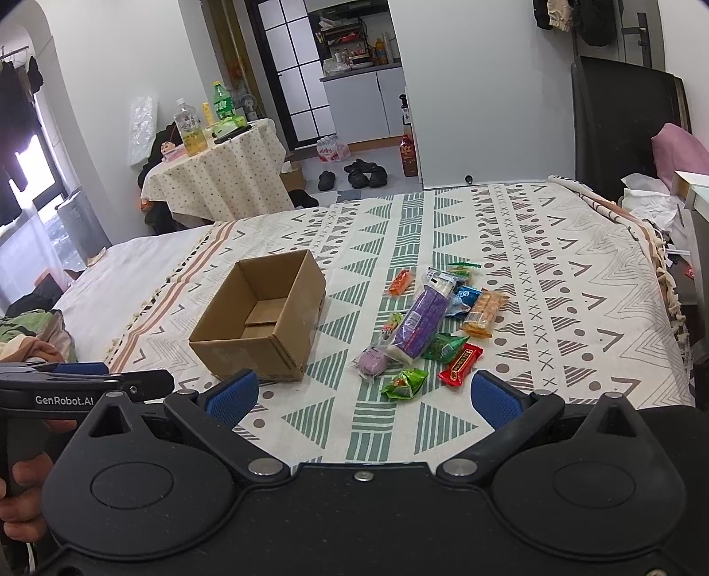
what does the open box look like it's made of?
it looks like it's made of brown cardboard.
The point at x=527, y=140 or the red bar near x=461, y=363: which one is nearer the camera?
Of the point at x=527, y=140 and the red bar near x=461, y=363, the camera is closer to the red bar near x=461, y=363.
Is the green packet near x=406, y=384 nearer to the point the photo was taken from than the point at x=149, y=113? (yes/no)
Yes.
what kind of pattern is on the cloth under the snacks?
geometric, with triangles and stripes
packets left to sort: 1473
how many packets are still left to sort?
1473 packets
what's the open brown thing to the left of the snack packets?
an empty box
